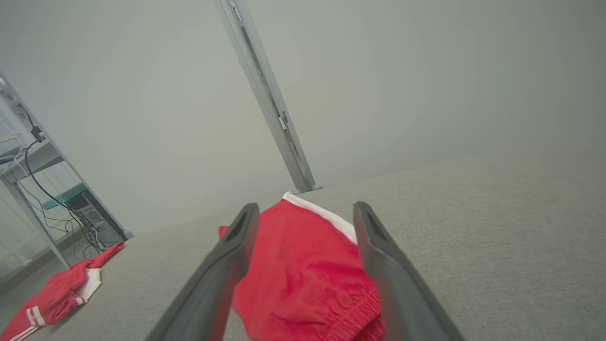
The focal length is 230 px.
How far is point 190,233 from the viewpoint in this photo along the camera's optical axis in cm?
50.4

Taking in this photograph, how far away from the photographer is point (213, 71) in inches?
27.15

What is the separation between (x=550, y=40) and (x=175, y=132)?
105.7 cm

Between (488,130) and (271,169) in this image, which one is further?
(271,169)

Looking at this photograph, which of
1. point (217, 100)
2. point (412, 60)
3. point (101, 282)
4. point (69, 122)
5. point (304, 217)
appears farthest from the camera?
point (69, 122)

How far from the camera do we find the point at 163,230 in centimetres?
59.9

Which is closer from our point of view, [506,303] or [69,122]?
[506,303]

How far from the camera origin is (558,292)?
0.169 meters

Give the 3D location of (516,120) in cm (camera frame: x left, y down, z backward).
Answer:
(-54.3, -12.6, -57.5)

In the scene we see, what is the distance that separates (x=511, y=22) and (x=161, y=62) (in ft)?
3.017

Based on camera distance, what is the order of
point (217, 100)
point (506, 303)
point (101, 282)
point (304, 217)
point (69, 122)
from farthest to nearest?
1. point (69, 122)
2. point (217, 100)
3. point (101, 282)
4. point (304, 217)
5. point (506, 303)

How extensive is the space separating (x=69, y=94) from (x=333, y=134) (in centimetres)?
99.1

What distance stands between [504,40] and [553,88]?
0.551 ft

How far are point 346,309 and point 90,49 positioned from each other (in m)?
1.049

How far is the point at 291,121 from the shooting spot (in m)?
0.717

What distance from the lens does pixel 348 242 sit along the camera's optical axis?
25.7 cm

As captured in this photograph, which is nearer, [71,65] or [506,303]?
[506,303]

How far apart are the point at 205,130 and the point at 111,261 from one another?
1.469ft

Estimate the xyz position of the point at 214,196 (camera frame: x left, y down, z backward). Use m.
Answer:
(0.342, 0.105, -0.921)

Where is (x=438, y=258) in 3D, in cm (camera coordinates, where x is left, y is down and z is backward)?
(-13.6, 8.8, -23.1)

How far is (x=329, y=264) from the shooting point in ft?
0.751

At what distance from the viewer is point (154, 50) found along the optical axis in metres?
0.696

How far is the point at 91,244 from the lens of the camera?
1685 mm
